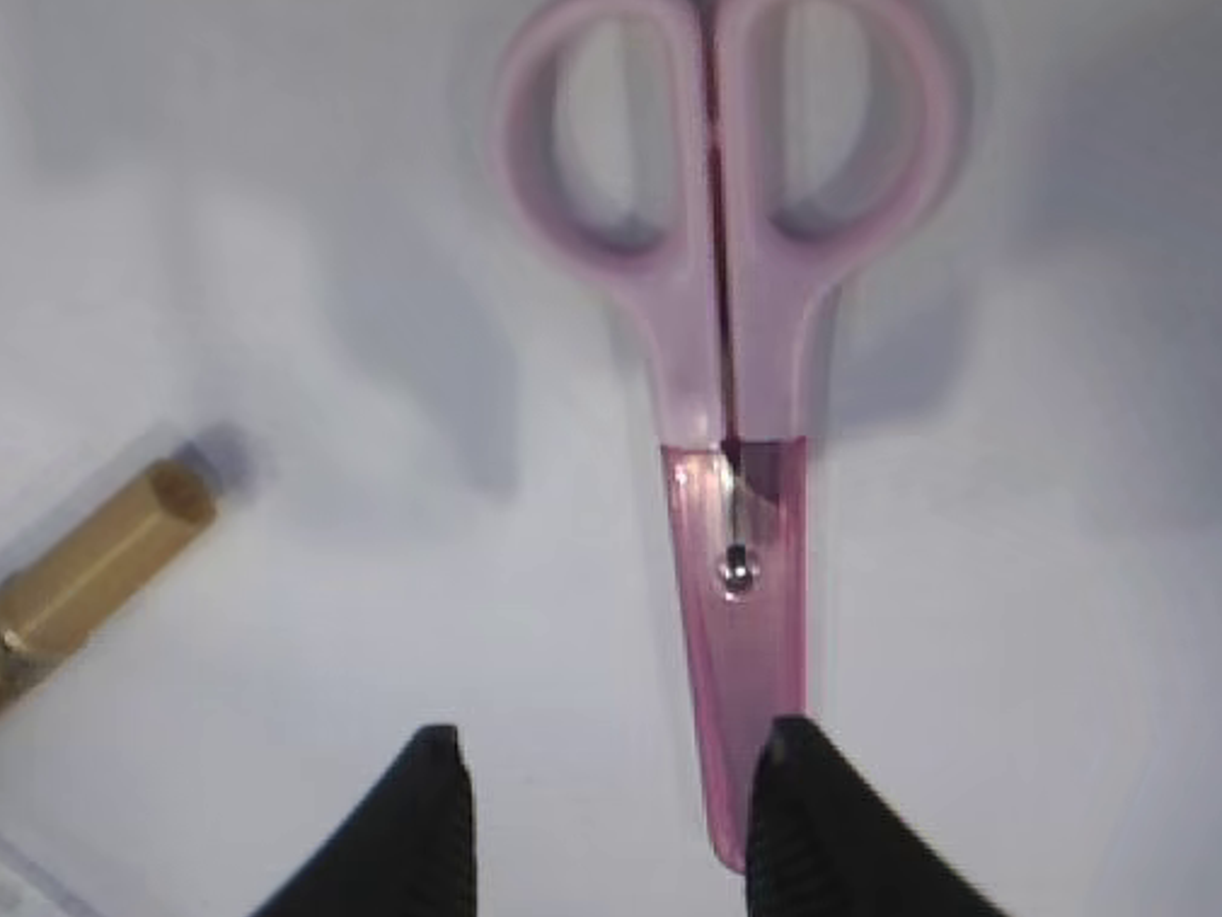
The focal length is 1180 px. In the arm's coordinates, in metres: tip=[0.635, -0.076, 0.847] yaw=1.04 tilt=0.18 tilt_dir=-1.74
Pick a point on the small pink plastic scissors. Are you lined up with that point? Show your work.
Small pink plastic scissors: pixel (727, 407)
Spot straight below the gripper: (652, 531)
Gap right in the image ~ 0.009 m
Gap up in the image ~ 0.020 m
Image right, in the arm's axes = (cos(yaw), sin(yaw)) = (cos(1.04), sin(1.04)) = (0.506, 0.862)
Image up, in the arm's axes = (-sin(yaw), cos(yaw)) = (-0.862, 0.506)
Move = gap right * image right + gap up * image up = 0.009 * (0.506, 0.862) + 0.020 * (-0.862, 0.506) = (-0.013, 0.018) m
Goal = tip + move = (0.635, -0.076) + (-0.013, 0.018) = (0.622, -0.058) m
Length of the move = sqrt((-0.013)**2 + 0.018**2) = 0.022 m
Lined up (within 0.02 m)? 0.022 >= 0.02, so no
